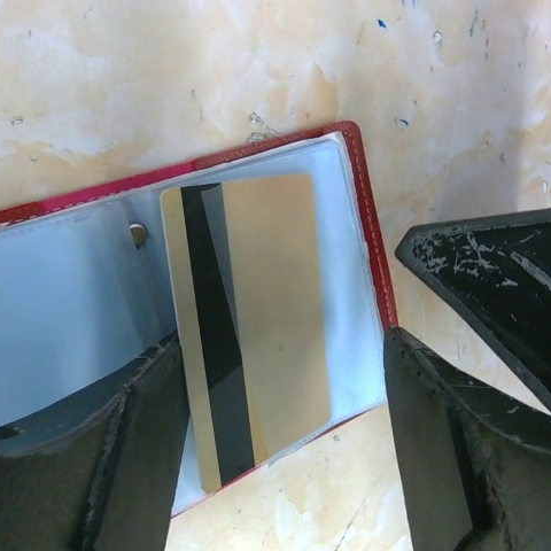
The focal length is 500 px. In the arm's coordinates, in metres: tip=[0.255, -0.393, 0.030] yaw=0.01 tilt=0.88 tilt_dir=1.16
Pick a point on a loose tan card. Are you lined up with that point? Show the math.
Loose tan card: pixel (274, 287)
Where the gripper would land if it went straight down: (284, 338)
Gap right in the picture ~ -0.004 m
Gap up in the picture ~ 0.016 m
Picture right, in the arm's axes = (cos(yaw), sin(yaw)) = (cos(0.01), sin(0.01)) = (1.000, 0.010)
Picture up, in the arm's axes = (-sin(yaw), cos(yaw)) = (-0.010, 1.000)
Move = gap right * picture right + gap up * picture up = -0.004 * (1.000, 0.010) + 0.016 * (-0.010, 1.000) = (-0.004, 0.016) m
New position = tip + move = (0.255, -0.393) + (-0.004, 0.016) = (0.251, -0.377) m
Distance to move = sqrt((-0.004)**2 + 0.016**2) = 0.016 m
Lined up (within 0.02 m)? 0.016 < 0.02, so yes
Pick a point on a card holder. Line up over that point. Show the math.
Card holder: pixel (22, 299)
Where the gripper would land if it went straight down: (284, 338)
Gap right in the picture ~ -0.071 m
Gap up in the picture ~ 0.014 m
Picture right, in the arm's axes = (cos(yaw), sin(yaw)) = (cos(0.01), sin(0.01)) = (1.000, 0.010)
Picture up, in the arm's axes = (-sin(yaw), cos(yaw)) = (-0.010, 1.000)
Move = gap right * picture right + gap up * picture up = -0.071 * (1.000, 0.010) + 0.014 * (-0.010, 1.000) = (-0.071, 0.013) m
New position = tip + move = (0.255, -0.393) + (-0.071, 0.013) = (0.184, -0.380) m
Distance to move = sqrt((-0.071)**2 + 0.013**2) = 0.072 m
Lined up before the move (within 0.02 m)? 0.072 >= 0.02, so no
